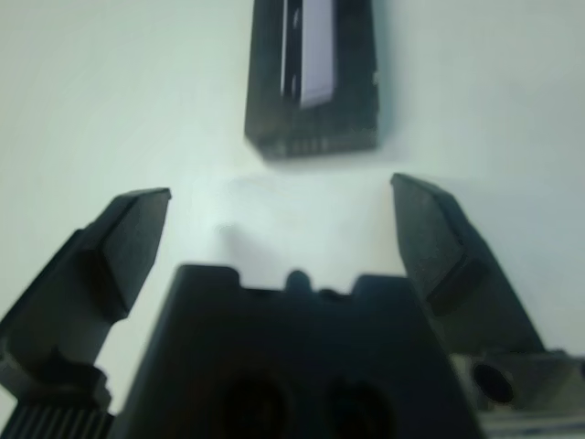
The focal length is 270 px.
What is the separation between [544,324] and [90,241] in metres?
0.147

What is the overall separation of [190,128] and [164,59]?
0.061m

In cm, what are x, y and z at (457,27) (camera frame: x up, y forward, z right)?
(8.9, 12.1, 8.2)

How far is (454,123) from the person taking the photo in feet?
0.375

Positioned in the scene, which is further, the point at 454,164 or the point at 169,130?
the point at 169,130

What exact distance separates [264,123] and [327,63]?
0.123ft

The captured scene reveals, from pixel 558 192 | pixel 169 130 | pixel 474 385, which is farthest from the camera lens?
pixel 169 130

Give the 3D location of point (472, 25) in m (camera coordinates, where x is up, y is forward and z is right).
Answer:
(0.089, 0.119, 0.088)

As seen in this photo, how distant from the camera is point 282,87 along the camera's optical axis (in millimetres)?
126

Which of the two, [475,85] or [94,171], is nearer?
[475,85]

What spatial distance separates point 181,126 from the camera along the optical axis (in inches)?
6.49

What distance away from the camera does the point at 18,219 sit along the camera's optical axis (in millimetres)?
190

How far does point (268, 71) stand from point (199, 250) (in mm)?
95

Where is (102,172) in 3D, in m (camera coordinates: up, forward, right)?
(0.032, 0.177, -0.116)

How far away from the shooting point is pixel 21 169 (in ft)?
0.657

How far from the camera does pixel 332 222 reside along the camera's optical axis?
0.404ft

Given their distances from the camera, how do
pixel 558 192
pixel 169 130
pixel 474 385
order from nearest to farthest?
pixel 474 385
pixel 558 192
pixel 169 130

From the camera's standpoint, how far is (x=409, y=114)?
12.1 cm

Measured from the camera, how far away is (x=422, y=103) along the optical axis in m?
0.120

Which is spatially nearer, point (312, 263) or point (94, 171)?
point (312, 263)

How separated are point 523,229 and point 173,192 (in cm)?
16.3

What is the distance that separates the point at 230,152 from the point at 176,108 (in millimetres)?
53

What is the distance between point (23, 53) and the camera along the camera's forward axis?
0.779 feet
